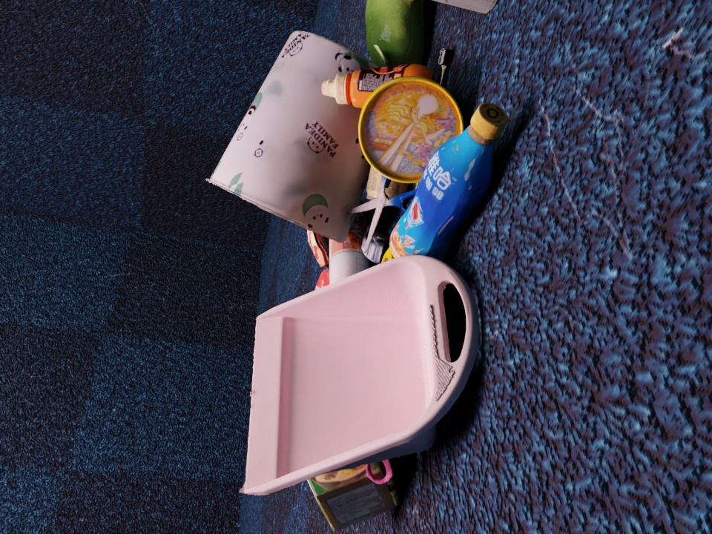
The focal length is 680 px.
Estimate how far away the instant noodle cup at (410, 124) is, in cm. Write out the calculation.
Edge pixels: (440, 85), (370, 165)
Actual size ~ 12.6 cm
Size in the image = sqrt((440 - 370)**2 + (165 - 85)**2) = 106 px
Distance from the camera = focal length * actual size / size in the image = 680 * 12.6 / 106 = 80.8 cm
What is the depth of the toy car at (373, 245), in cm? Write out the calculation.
Edge pixels: (377, 231), (377, 263)
Actual size ~ 5.1 cm
Size in the image = 263 - 231 = 32 px
Distance from the camera = focal length * actual size / size in the image = 680 * 5.1 / 32 = 108.4 cm
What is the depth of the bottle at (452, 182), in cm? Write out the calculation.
Edge pixels: (495, 104), (416, 254)
Actual size ~ 17.2 cm
Size in the image = sqrt((495 - 416)**2 + (254 - 104)**2) = 170 px
Distance from the camera = focal length * actual size / size in the image = 680 * 17.2 / 170 = 68.8 cm
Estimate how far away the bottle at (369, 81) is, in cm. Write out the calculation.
Edge pixels: (321, 92), (432, 77)
Actual size ~ 14.7 cm
Size in the image = sqrt((432 - 321)**2 + (92 - 77)**2) = 112 px
Distance from the camera = focal length * actual size / size in the image = 680 * 14.7 / 112 = 89.2 cm
